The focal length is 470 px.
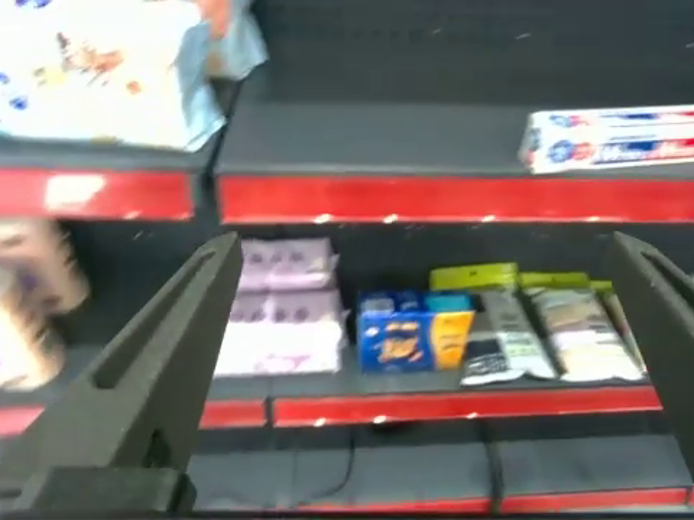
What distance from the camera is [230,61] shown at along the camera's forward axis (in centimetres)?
52.7

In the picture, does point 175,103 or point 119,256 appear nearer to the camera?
point 175,103

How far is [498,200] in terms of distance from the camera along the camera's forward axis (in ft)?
1.417

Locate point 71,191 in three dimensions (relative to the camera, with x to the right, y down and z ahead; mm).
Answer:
(-230, -57, 421)

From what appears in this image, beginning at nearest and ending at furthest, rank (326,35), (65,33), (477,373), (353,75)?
(65,33)
(353,75)
(326,35)
(477,373)

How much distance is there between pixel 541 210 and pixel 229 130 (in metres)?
0.308

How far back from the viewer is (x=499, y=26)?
0.611m

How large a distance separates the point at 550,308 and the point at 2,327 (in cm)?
79.3

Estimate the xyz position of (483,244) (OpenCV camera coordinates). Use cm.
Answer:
(26.2, -2.7, 88.6)

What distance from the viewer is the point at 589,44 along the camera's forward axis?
0.626m

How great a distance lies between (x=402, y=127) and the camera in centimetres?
47.9

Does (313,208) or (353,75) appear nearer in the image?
(313,208)

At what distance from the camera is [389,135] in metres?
0.466

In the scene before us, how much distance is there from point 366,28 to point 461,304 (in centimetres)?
39.1

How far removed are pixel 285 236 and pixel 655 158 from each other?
587mm

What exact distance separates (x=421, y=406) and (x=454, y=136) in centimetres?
42.3

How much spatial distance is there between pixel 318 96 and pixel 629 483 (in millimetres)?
1070

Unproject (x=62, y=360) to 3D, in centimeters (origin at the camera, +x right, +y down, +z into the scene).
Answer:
(-41.7, 14.9, 73.4)

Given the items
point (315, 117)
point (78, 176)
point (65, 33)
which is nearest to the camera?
point (65, 33)

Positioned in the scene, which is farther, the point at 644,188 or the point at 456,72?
the point at 456,72

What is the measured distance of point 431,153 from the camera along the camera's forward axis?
44.4 centimetres

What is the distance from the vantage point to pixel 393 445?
1.012m

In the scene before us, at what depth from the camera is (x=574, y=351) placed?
28.99 inches
